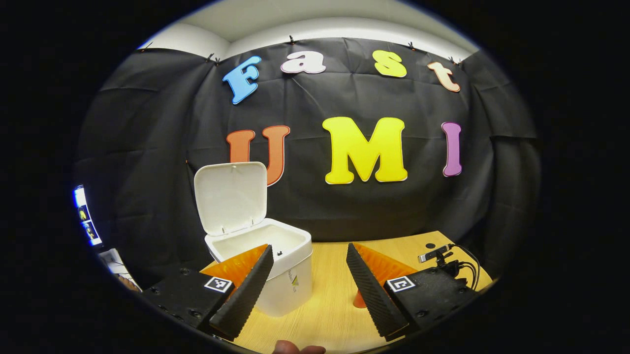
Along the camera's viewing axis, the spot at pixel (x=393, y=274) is eight centimetres out.
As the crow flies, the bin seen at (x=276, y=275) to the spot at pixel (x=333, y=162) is forty-nine centimetres.
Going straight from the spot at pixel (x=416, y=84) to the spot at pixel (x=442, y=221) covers eighty centimetres.
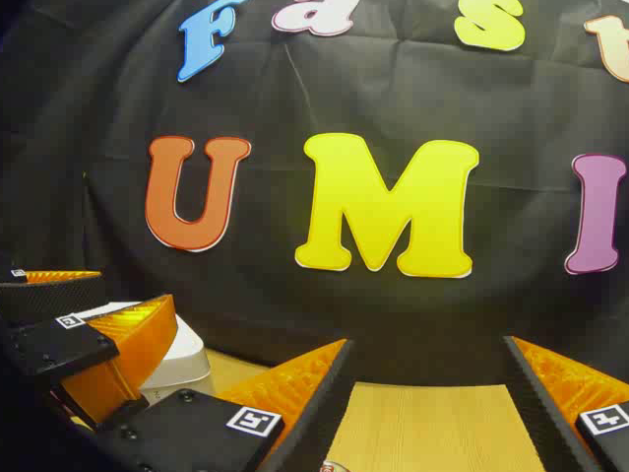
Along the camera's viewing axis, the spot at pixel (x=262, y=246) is seventy centimetres out.
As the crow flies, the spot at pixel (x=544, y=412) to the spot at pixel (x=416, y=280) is fifty-six centimetres.
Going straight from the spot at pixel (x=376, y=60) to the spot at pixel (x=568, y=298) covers seventy-seven centimetres.
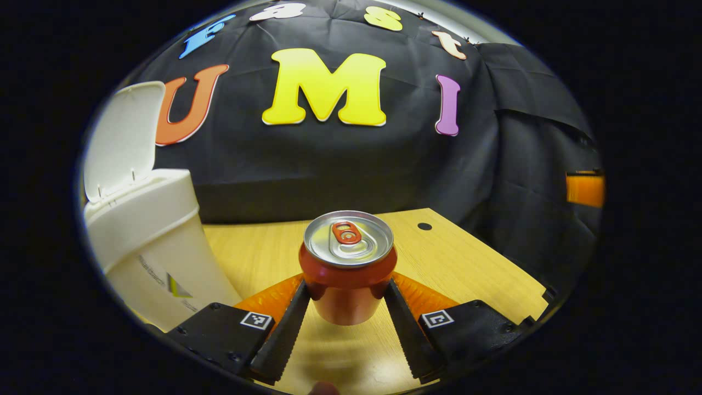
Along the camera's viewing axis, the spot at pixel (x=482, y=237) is seventy-four centimetres out.
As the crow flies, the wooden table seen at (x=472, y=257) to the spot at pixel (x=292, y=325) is fifty-three centimetres.
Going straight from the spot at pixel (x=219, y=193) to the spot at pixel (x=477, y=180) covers one hundred one centimetres.
